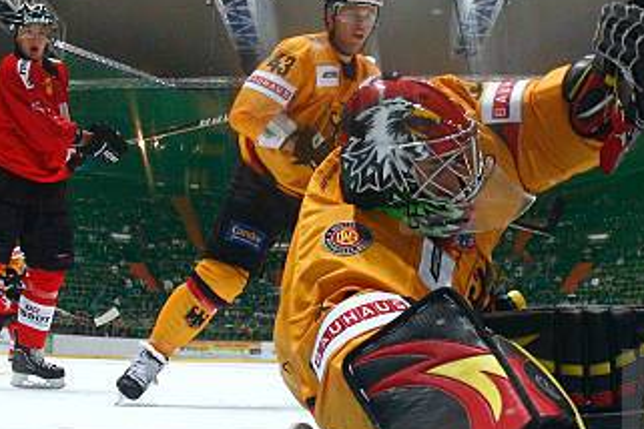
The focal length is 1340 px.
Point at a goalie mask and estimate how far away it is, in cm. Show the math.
Location: (422, 161)
Edges: (348, 105), (504, 223)
Span in pixels = √((504 − 348)² + (223 − 105)²) = 196 px
Physical span ≈ 31.1 cm
Depth = focal length × physical span / span in pixels = 1340 × 31.1 / 196 = 212.6 cm
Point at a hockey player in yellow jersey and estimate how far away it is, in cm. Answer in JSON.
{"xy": [440, 249], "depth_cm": 220.3}
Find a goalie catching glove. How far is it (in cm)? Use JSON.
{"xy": [634, 65], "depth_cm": 210.3}
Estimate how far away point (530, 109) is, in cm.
231.4
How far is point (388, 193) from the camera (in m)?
2.098
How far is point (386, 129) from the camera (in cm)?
210.6
